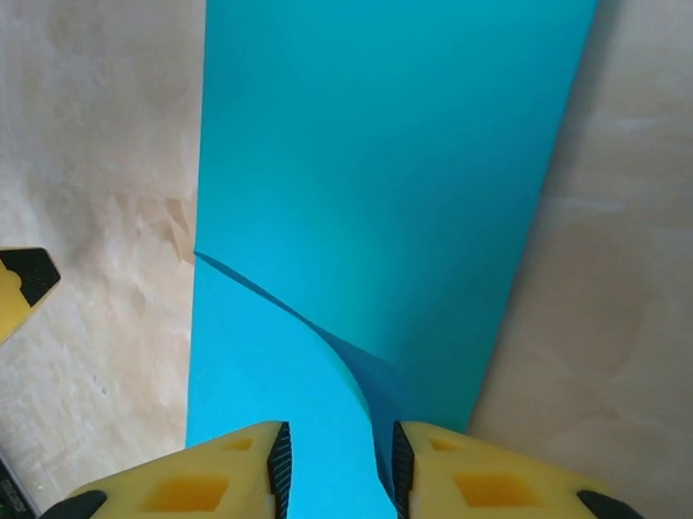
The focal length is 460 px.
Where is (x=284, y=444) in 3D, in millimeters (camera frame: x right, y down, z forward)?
(-12, 35, 86)

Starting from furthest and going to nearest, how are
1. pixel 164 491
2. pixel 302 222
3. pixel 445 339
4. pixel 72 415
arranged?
pixel 72 415, pixel 302 222, pixel 445 339, pixel 164 491

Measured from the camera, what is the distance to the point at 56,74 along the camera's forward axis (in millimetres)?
189

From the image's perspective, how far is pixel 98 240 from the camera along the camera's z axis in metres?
0.191

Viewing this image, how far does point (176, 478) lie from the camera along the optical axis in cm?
6.9

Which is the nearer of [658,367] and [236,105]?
[658,367]

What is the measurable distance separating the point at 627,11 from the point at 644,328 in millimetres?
47

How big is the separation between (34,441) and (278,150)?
1.080 ft

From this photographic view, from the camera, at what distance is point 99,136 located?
0.174m

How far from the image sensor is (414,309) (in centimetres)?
9.8

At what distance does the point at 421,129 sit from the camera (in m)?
0.090

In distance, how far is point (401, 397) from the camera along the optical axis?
0.104 m

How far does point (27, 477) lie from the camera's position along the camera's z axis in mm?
351

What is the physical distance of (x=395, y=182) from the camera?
0.096m

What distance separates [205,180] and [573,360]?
0.356 ft

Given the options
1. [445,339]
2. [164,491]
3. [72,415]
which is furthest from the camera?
[72,415]

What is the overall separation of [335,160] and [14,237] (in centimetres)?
24.8

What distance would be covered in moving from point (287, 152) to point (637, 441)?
0.305ft

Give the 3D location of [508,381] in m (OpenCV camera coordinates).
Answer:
(0.031, 0.023, 0.088)

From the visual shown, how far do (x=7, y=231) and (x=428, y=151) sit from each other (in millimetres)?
284

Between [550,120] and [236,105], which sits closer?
[550,120]

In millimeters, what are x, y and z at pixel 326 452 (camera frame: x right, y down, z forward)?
(-6, 53, 124)
